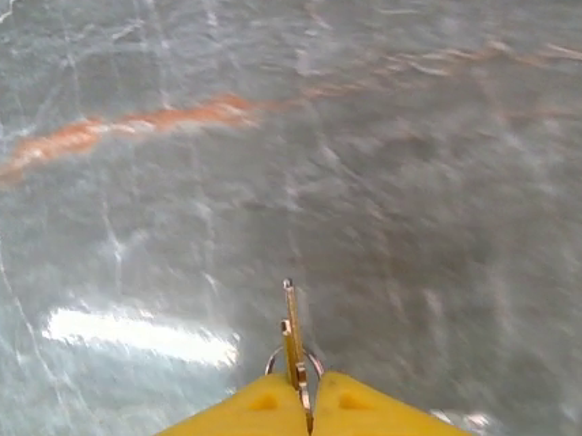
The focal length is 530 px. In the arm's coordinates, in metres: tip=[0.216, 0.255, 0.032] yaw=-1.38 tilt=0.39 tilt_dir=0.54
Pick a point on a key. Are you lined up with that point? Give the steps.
Key: pixel (293, 337)
Spot straight below the gripper: (328, 361)
Offset right in the picture ≈ -0.007 m
Offset up in the picture ≈ 0.005 m
Picture right, in the arm's axes = (cos(yaw), sin(yaw)) = (cos(-1.38), sin(-1.38)) = (0.190, -0.982)
Picture up, in the arm's axes = (-sin(yaw), cos(yaw)) = (0.982, 0.190)
Move = offset right × picture right + offset up × picture up = -0.007 × (0.190, -0.982) + 0.005 × (0.982, 0.190) = (0.004, 0.008) m
New position = tip + move = (0.216, 0.255) + (0.004, 0.008) = (0.220, 0.263) m
Length of the move = √(0.004² + 0.008²) = 0.009 m
Lined up (within 0.02 m)? 0.009 < 0.02, so yes
